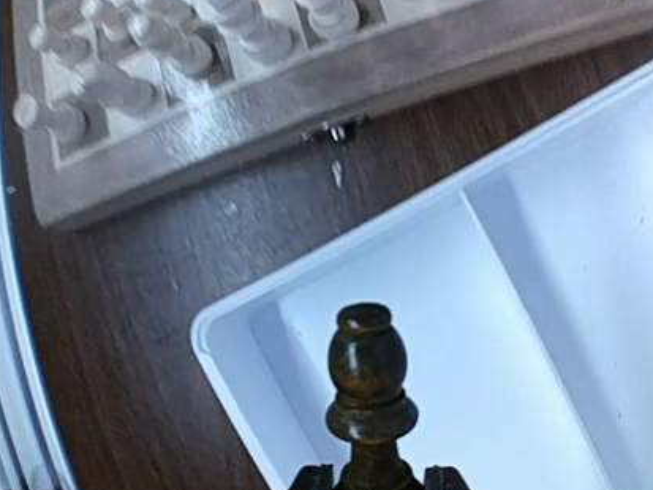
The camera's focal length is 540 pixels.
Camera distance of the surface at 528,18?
168mm

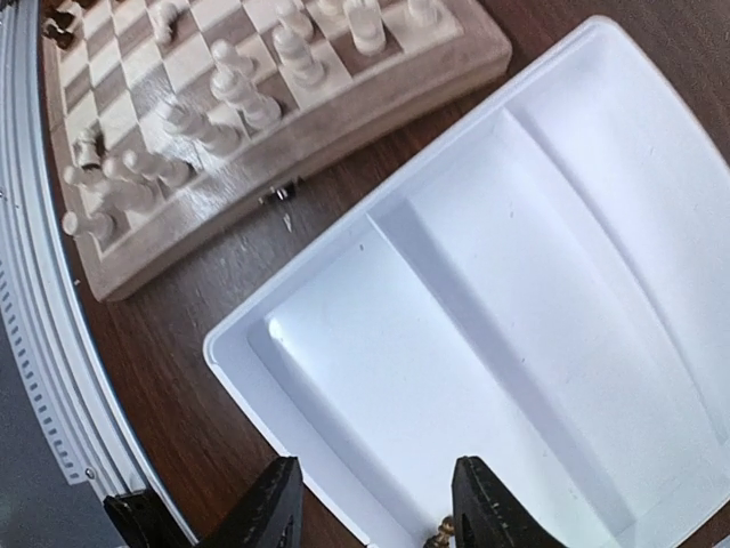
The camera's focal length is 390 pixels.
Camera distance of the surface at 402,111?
183mm

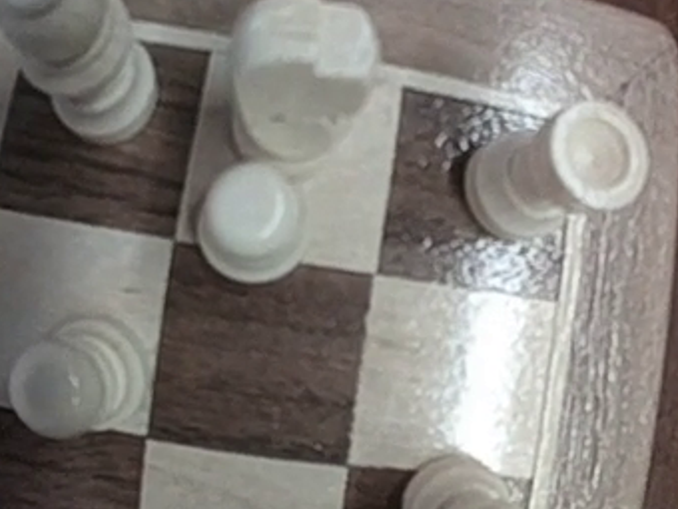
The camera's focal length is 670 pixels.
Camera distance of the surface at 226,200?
72mm

